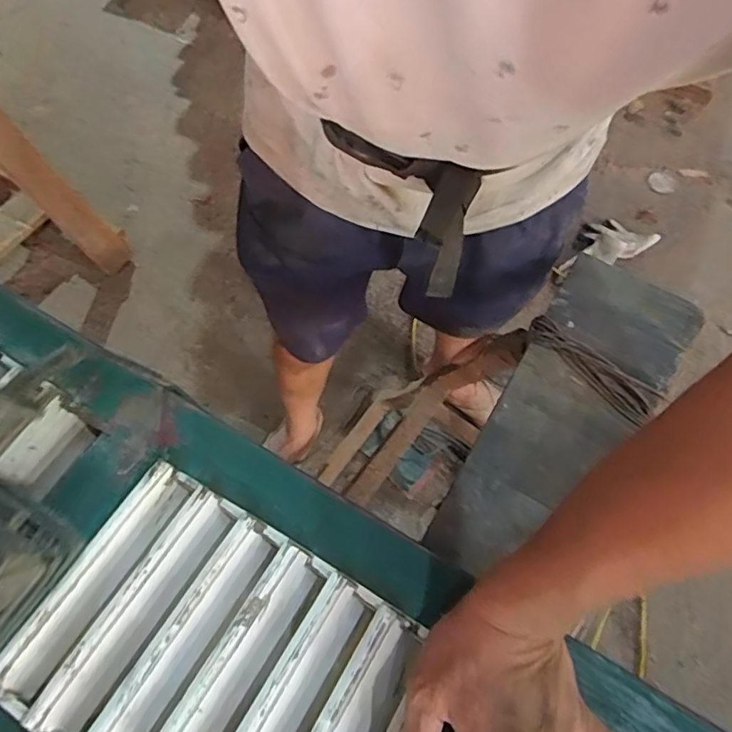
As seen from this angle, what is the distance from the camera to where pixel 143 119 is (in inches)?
67.76

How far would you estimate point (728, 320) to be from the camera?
161.6cm

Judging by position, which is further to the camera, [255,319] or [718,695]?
[255,319]

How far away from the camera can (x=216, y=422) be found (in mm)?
460

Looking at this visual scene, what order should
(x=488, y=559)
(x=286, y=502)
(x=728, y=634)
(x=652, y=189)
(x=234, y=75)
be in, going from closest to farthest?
(x=286, y=502)
(x=488, y=559)
(x=728, y=634)
(x=652, y=189)
(x=234, y=75)

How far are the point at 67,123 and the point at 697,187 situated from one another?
188.8 cm

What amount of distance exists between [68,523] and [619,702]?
0.400 m

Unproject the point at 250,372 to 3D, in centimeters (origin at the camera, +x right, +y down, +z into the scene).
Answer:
(-27.4, 1.4, 132.7)

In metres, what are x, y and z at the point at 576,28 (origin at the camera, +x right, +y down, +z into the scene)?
(0.088, -0.141, 0.234)

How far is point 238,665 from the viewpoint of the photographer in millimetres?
374

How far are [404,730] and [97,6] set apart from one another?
2.340 meters

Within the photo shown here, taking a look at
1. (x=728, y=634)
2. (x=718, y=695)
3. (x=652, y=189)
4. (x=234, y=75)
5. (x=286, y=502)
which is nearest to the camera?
(x=286, y=502)

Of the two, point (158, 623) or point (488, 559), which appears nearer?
point (158, 623)

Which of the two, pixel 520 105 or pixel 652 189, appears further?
pixel 652 189

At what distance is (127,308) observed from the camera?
4.710ft

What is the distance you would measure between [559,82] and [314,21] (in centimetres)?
13.1

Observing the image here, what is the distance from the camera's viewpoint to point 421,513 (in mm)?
1224

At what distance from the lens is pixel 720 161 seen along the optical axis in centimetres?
190.2

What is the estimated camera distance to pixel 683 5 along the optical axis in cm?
21.4

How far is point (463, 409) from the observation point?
1.257m

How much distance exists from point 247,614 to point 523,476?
278mm

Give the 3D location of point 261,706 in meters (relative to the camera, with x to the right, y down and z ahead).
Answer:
(-0.067, 0.218, 0.358)

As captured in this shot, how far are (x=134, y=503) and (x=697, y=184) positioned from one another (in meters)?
1.900
